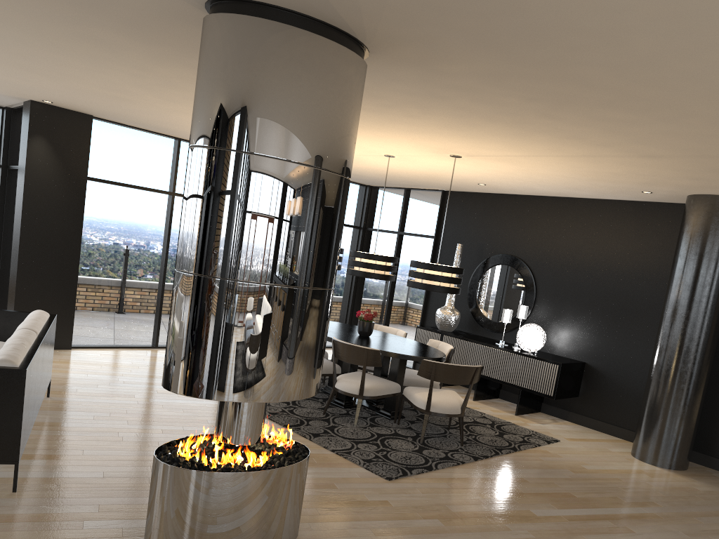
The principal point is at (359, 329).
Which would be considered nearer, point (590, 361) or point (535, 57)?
point (535, 57)

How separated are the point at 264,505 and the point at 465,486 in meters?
2.16

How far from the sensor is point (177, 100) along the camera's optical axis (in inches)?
212

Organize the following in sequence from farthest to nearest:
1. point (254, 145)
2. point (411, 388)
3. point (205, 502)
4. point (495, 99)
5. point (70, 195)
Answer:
point (70, 195)
point (411, 388)
point (495, 99)
point (205, 502)
point (254, 145)

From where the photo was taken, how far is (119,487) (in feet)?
12.9

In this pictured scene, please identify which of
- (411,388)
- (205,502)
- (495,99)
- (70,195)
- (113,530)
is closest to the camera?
(205,502)

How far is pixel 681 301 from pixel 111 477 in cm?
539

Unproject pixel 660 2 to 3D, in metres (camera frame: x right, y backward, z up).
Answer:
(1.06, -2.18, 1.15)

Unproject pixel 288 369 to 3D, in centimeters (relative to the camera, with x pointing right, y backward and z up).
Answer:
(-36, -316, -21)

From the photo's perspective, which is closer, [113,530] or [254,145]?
[254,145]

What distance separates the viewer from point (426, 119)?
4.62 metres

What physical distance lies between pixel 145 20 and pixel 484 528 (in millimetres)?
3683

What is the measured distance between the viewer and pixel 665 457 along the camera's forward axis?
625 centimetres

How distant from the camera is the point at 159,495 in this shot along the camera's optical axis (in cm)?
311

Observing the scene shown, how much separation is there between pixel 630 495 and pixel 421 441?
184cm

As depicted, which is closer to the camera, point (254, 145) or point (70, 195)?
point (254, 145)

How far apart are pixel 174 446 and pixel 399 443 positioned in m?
2.71

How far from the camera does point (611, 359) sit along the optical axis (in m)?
7.32

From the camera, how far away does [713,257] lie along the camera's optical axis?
19.6ft

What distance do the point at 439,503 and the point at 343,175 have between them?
2507mm

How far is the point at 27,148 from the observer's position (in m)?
6.67

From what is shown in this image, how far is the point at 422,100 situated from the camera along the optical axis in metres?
4.08

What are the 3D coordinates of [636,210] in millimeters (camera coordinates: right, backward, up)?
(3195, -7149, 1369)
